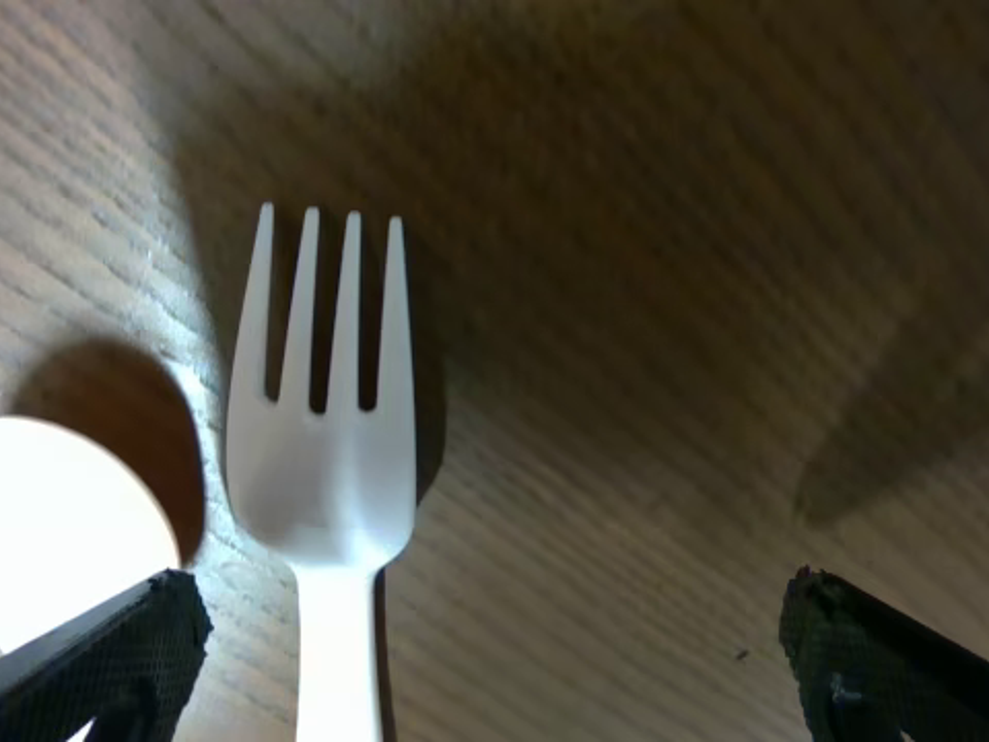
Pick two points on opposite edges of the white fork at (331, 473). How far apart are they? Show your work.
Actual size ≈ 2.5 cm
Endpoints: (227, 473), (413, 473)
Apparent size = 413 - 227 = 186 px
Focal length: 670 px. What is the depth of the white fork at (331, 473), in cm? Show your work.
Distance from the camera = focal length × actual size / apparent size = 670 × 2.5 / 186 = 9.0 cm
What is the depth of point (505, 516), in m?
0.105
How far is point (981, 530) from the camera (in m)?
0.104
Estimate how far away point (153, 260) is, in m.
0.086
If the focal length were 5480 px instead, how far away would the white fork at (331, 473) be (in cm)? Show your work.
Distance from the camera = focal length × actual size / apparent size = 5480 × 2.5 / 186 = 73.7 cm
